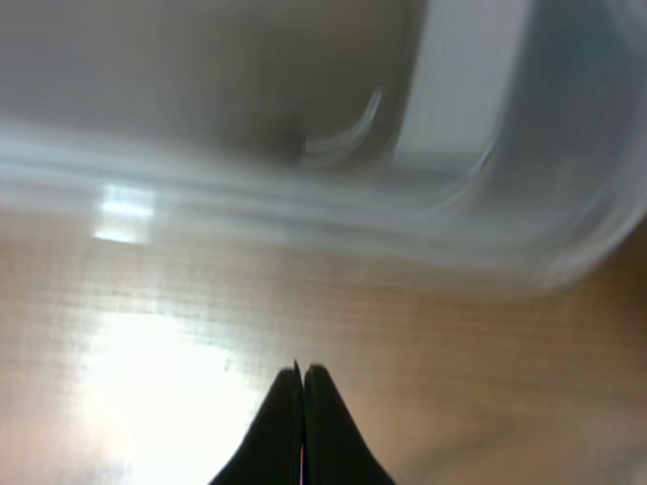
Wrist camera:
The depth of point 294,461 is 62 millimeters.
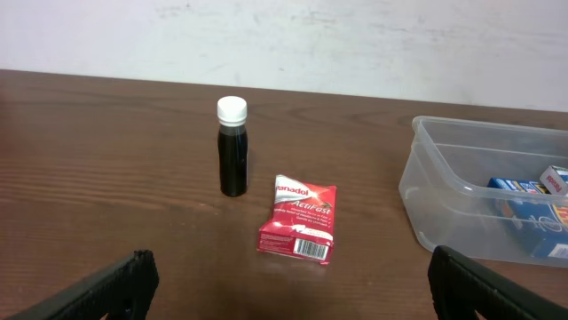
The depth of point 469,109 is 601 millimeters.
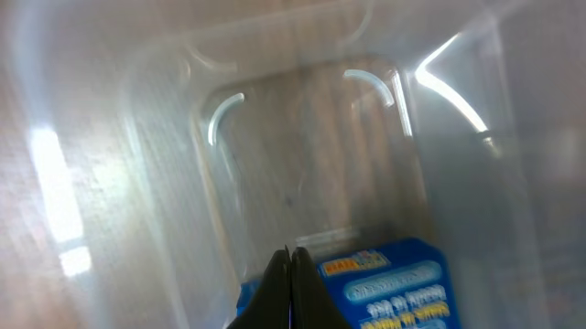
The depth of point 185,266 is 164 millimeters.
